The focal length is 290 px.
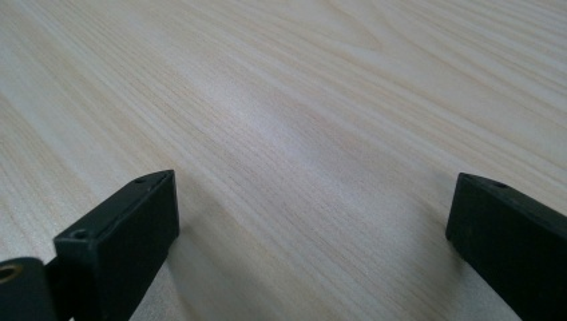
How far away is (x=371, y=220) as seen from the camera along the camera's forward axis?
101 millimetres

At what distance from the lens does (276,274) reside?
92 millimetres

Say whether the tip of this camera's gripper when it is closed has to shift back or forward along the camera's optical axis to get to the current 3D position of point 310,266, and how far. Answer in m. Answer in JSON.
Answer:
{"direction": "back", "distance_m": 0.019}

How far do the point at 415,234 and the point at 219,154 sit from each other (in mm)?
76

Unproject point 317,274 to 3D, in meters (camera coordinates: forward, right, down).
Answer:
(0.092, 0.011, 0.036)

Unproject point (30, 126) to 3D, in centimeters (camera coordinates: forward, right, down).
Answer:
(11.9, -10.4, -1.4)

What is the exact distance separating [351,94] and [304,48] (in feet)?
0.111

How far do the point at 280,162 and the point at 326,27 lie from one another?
80mm

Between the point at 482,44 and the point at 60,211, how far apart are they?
19.4cm

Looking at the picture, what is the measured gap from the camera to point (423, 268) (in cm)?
9.3

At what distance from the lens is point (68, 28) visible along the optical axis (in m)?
0.146

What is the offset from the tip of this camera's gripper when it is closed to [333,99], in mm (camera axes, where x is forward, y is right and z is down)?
(12, 13, -33)

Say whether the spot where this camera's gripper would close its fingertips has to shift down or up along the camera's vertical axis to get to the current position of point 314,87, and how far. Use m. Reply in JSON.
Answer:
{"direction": "up", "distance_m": 0.038}

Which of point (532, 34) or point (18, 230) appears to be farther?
point (532, 34)

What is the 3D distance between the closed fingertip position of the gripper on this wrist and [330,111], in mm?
31

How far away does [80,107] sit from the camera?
0.404 ft

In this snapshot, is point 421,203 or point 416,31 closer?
point 421,203

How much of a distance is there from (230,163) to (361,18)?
103mm

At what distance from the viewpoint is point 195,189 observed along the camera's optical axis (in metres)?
0.106

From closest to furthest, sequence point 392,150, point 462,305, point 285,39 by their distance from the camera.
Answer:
point 462,305 < point 392,150 < point 285,39

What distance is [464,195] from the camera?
0.260 ft

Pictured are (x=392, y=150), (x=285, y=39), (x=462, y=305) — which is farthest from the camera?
(x=285, y=39)

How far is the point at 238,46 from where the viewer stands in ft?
0.458

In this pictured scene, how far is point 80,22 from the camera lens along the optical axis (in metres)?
0.148

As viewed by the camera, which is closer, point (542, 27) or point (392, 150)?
point (392, 150)

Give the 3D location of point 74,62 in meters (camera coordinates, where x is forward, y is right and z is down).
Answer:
(0.135, -0.098, -0.046)

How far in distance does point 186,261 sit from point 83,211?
4.2 centimetres
